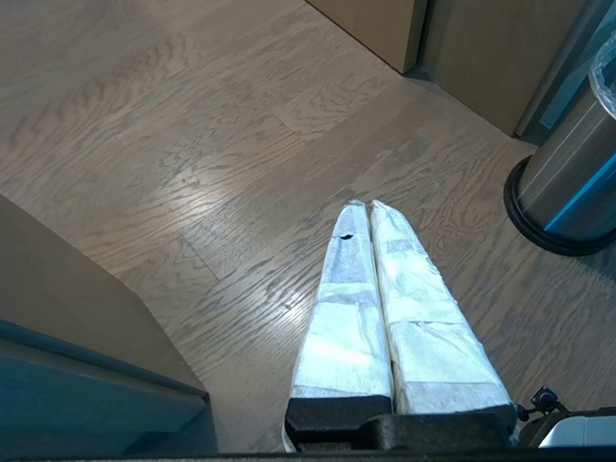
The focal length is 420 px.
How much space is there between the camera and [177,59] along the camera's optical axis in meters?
1.087

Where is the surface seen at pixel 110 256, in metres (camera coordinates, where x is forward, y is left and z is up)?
(0.836, 0.385, -0.050)

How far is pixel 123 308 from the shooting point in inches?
24.07

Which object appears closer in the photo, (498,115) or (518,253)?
(518,253)

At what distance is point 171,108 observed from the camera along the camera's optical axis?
39.71 inches

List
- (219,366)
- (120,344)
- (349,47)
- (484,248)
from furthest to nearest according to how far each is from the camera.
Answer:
(349,47) > (484,248) > (219,366) > (120,344)

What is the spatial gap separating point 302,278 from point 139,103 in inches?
23.81

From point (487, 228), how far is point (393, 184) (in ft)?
0.680

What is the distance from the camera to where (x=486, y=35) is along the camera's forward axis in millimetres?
790

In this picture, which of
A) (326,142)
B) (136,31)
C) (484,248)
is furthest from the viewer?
(136,31)

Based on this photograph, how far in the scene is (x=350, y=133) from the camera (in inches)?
36.87

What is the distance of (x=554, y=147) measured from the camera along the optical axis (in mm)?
683

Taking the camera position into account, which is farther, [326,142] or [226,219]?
[326,142]

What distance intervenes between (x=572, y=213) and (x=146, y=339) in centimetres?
71.9

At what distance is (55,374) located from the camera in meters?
0.334

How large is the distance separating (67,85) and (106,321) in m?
0.830

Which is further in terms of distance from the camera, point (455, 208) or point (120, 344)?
point (455, 208)

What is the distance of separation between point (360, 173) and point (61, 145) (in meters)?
0.680

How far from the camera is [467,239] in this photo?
2.607 ft

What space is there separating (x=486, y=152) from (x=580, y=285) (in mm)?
330

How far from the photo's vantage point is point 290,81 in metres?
1.022

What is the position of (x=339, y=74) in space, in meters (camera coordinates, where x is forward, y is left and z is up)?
(1.023, -0.079, 0.383)

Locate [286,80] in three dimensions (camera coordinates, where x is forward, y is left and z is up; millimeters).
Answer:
(1026, 51, 366)
